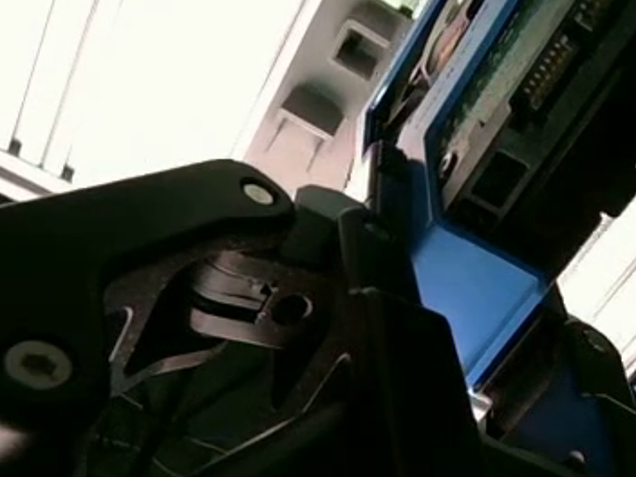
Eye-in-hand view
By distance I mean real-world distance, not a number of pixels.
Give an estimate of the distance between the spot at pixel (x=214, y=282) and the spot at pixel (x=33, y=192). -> Roughly 49.4 centimeters.
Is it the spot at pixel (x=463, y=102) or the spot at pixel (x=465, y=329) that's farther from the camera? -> The spot at pixel (x=463, y=102).
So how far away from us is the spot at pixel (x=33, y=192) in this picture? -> Roughly 56.0 centimeters.
